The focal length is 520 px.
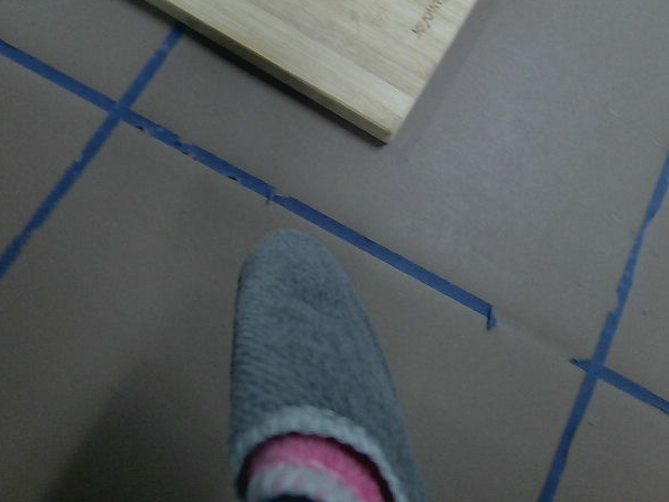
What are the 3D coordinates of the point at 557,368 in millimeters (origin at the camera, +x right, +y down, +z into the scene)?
(162, 86, 378)

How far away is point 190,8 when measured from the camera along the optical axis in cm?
38.6

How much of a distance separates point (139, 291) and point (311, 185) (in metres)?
0.141

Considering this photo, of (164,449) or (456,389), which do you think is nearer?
(164,449)

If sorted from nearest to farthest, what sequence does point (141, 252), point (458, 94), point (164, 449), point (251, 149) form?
point (164, 449) < point (141, 252) < point (251, 149) < point (458, 94)

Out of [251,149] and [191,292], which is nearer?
[191,292]

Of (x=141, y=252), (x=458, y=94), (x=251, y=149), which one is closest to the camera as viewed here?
(x=141, y=252)

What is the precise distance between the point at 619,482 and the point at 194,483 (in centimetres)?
29.2

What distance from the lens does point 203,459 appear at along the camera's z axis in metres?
0.335

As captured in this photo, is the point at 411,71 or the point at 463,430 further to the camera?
the point at 411,71

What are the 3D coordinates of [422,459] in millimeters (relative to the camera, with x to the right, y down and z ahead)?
(60, 141, 352)

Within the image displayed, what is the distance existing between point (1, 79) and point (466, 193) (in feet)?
1.151

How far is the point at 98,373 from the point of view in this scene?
337 mm

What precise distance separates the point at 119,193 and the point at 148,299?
78 mm

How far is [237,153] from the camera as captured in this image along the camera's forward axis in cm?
38.2

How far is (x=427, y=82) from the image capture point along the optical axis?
1.313 feet

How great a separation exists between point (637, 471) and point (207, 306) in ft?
1.067

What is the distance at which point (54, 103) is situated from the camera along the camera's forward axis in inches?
14.65

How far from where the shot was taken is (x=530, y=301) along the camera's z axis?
38.6 cm

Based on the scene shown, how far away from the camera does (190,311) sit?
0.353m

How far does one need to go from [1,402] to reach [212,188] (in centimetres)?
19.1

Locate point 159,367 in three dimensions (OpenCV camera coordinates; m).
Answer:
(-0.115, 0.077, 0.343)

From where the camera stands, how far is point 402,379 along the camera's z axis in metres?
0.362
